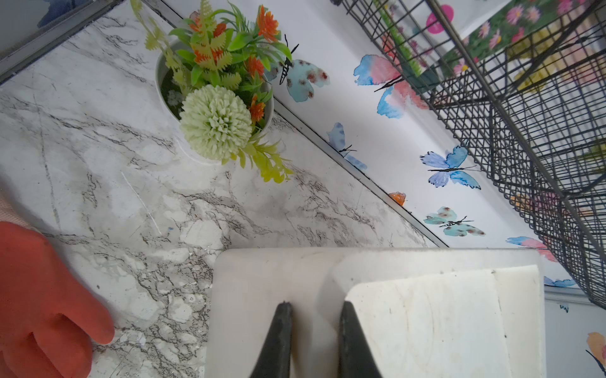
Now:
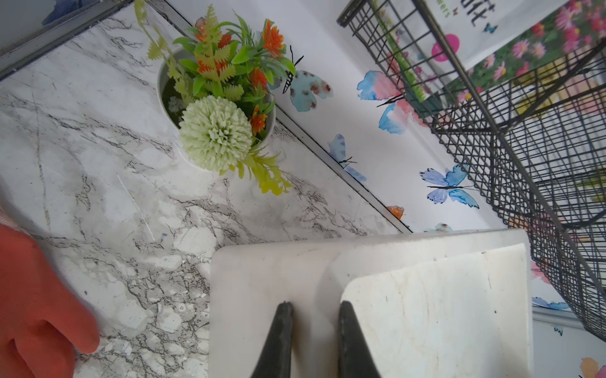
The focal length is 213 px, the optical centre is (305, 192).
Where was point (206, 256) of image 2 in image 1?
[212, 248]
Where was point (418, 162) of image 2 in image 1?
[418, 146]
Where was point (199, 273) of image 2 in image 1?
[206, 264]
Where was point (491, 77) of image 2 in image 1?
[486, 46]
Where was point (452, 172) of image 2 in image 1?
[452, 154]
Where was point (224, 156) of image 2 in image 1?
[225, 143]
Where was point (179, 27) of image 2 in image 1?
[173, 22]
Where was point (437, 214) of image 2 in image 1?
[439, 198]
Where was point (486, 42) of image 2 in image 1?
[480, 9]
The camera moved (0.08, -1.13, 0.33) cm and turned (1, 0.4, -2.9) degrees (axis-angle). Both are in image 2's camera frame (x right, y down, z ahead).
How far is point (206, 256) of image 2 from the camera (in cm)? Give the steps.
Match in image 1: (212, 248)
Lens distortion: small
With the camera's turn undone = (212, 248) rotated by (-1, -0.4, 2.9) degrees = (207, 247)
Shift in y = 247 - 256 = -9 px, too small to triangulate
Depth ~ 30.4 cm
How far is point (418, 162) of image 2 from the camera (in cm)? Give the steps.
Match in image 1: (418, 146)
Lens distortion: small
With the camera's turn undone = (418, 146) rotated by (-1, -0.4, 2.9) degrees = (418, 156)
Shift in y = 156 - 162 = -6 px, too small to triangulate
Depth ~ 39.8 cm
